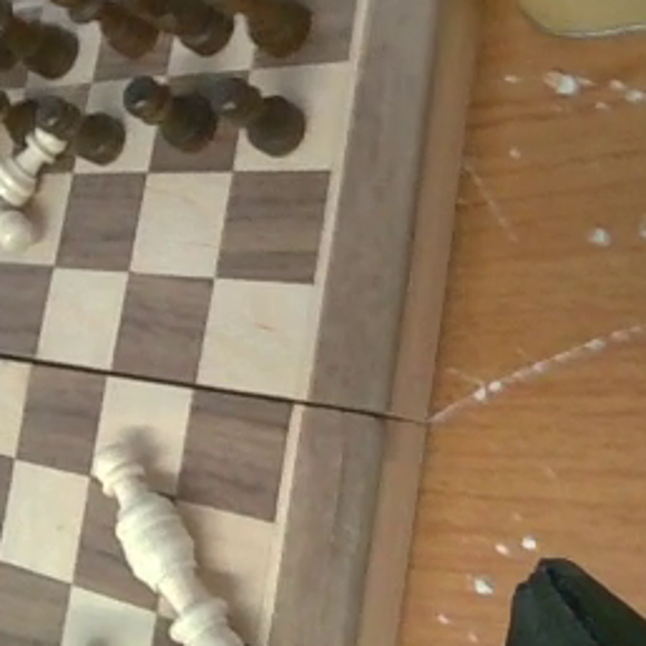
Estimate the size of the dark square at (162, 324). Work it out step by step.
True size ≈ 2.8 cm
Opposite edges: (153, 379), (170, 277)
Size in pixels = √((170 - 153)² + (379 - 277)²) = 103 px
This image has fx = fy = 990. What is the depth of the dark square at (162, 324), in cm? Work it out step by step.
Distance = focal length × true size / size in pixels = 990 × 2.8 / 103 = 26.9 cm
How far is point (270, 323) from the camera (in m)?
0.25
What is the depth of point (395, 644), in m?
0.24
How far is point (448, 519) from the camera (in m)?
0.24
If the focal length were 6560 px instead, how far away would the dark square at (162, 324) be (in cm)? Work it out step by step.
Distance = focal length × true size / size in pixels = 6560 × 2.8 / 103 = 178.3 cm
